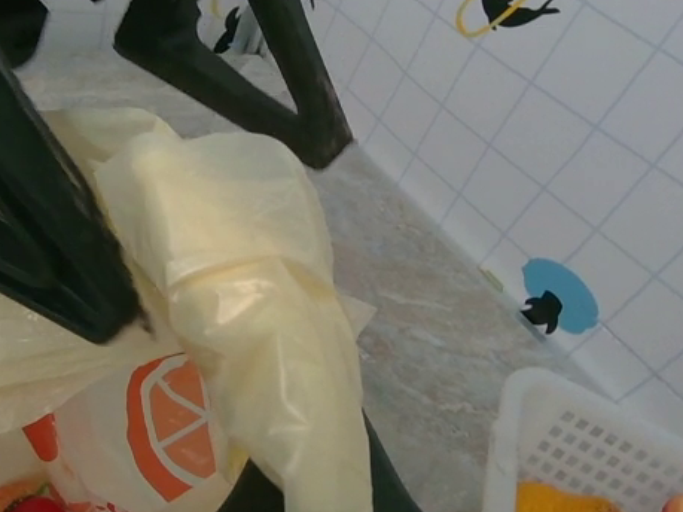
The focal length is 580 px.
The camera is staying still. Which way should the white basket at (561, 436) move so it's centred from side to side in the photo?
left
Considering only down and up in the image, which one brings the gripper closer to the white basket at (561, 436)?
down
